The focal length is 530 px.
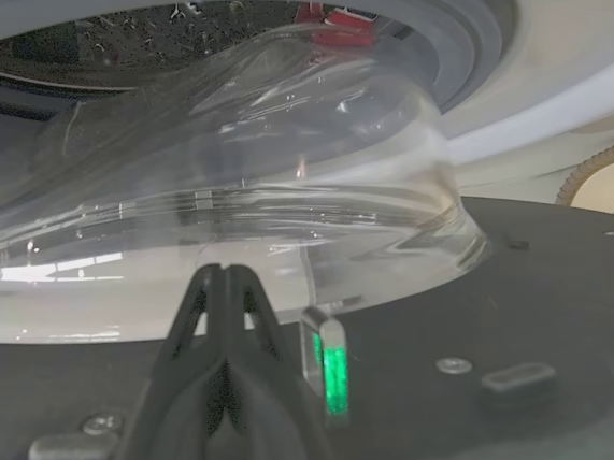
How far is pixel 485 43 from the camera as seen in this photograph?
22.0 centimetres

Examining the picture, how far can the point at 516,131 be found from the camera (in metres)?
0.344

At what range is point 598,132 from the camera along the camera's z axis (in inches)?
13.84

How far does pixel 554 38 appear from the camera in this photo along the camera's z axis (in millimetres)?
229

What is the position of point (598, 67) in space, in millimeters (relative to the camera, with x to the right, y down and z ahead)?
(127, -72, 259)

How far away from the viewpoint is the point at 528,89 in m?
0.297

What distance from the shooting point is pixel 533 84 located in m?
0.287

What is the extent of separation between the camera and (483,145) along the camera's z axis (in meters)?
0.366

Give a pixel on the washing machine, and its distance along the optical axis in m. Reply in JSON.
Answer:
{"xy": [593, 6], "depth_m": 0.196}

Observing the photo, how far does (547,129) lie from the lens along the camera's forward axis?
1.064 feet
